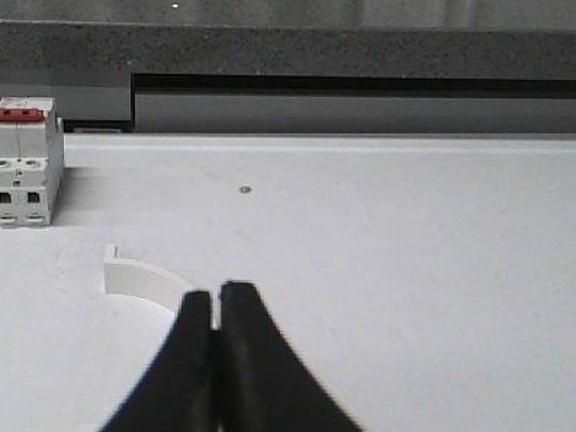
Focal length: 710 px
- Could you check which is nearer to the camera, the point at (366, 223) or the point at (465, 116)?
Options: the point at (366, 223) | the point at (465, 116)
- the point at (366, 223)
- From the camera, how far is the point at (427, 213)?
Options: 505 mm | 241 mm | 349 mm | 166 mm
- 505 mm
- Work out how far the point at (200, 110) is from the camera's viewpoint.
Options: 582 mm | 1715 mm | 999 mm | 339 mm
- 582 mm
